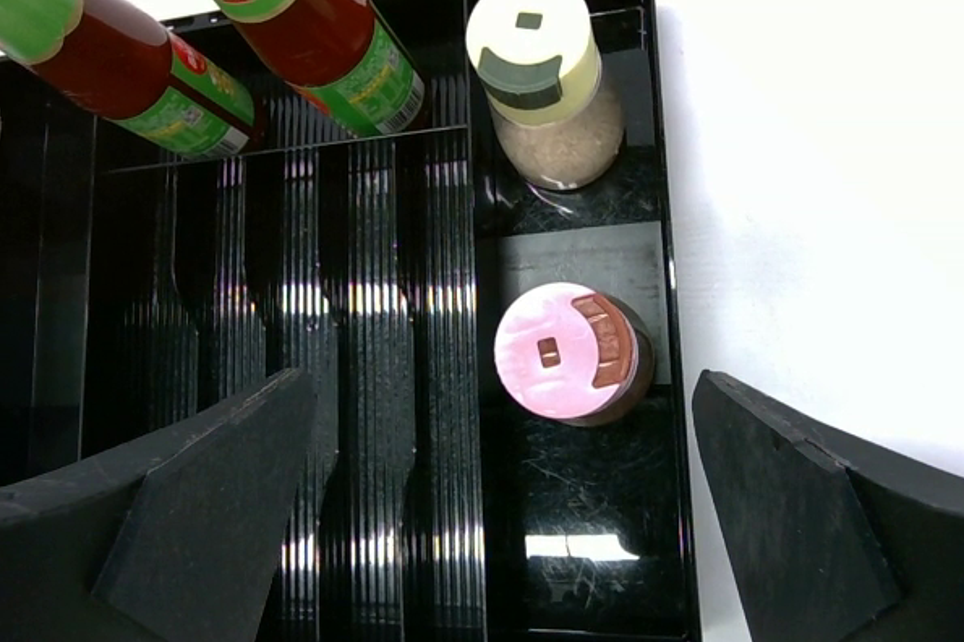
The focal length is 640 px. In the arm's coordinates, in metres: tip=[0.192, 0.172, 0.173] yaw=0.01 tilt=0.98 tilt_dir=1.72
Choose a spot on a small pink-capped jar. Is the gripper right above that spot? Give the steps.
Small pink-capped jar: at (571, 354)
Going straight down, the gripper lands at: (546, 380)
Gap right in the image: about 0.008 m
Gap up in the image: about 0.009 m
Image right, in the arm's axes = (cos(yaw), sin(yaw)) = (cos(0.01), sin(0.01)) = (1.000, 0.010)
Image up, in the arm's axes = (-sin(yaw), cos(yaw)) = (-0.010, 1.000)
Move = gap right * image right + gap up * image up = 0.008 * (1.000, 0.010) + 0.009 * (-0.010, 1.000) = (0.008, 0.009) m
Target = tip + move = (0.192, 0.172) + (0.008, 0.009) = (0.200, 0.181) m
Length of the move = sqrt(0.008^2 + 0.009^2) = 0.012 m
Lined up (within 0.02 m)? 0.012 < 0.02, so yes
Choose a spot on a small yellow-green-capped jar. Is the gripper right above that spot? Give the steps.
Small yellow-green-capped jar: at (538, 72)
Going straight down, the gripper lands at: (546, 380)
Gap right in the image: about -0.002 m
Gap up in the image: about 0.111 m
Image right, in the arm's axes = (cos(yaw), sin(yaw)) = (cos(0.01), sin(0.01)) = (1.000, 0.010)
Image up, in the arm's axes = (-sin(yaw), cos(yaw)) = (-0.010, 1.000)
Move = gap right * image right + gap up * image up = -0.002 * (1.000, 0.010) + 0.111 * (-0.010, 1.000) = (-0.003, 0.111) m
Target = tip + move = (0.192, 0.172) + (-0.003, 0.111) = (0.189, 0.283) m
Length of the move = sqrt((-0.003)^2 + 0.111^2) = 0.111 m
Lined up (within 0.02 m)? 0.111 >= 0.02, so no
